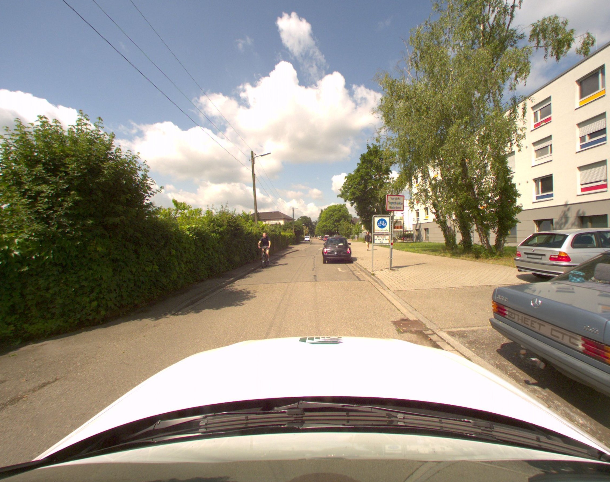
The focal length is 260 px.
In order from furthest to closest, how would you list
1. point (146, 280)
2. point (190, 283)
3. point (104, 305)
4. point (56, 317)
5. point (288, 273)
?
point (288, 273) > point (190, 283) > point (146, 280) > point (104, 305) > point (56, 317)

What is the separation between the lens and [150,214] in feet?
19.1

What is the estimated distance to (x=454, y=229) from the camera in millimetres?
16566

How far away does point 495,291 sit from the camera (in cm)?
293

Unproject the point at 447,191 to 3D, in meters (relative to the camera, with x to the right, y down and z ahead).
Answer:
(6.70, -2.30, 11.89)

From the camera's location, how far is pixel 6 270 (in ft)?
13.6

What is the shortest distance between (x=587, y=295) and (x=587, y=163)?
2133 centimetres

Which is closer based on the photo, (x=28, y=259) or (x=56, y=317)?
(x=28, y=259)

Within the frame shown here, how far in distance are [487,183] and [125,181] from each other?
11.9 m

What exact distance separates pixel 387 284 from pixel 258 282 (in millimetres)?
4264

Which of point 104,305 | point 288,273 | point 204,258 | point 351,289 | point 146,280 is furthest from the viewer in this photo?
point 288,273

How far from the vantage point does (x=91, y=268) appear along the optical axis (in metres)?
4.95

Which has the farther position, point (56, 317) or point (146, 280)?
point (146, 280)

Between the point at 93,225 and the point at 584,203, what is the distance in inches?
964

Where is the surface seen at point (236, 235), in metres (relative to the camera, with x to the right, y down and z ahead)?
(-3.47, -0.27, 13.50)

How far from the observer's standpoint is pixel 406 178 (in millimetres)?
14689

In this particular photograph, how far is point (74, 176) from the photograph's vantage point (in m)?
4.54

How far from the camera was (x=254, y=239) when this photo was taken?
1720cm

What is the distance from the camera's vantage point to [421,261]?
11.7 meters

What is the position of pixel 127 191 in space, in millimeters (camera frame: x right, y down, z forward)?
(-3580, -1000, 5441)

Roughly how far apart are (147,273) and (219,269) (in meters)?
4.59

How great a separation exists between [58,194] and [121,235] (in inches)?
45.3
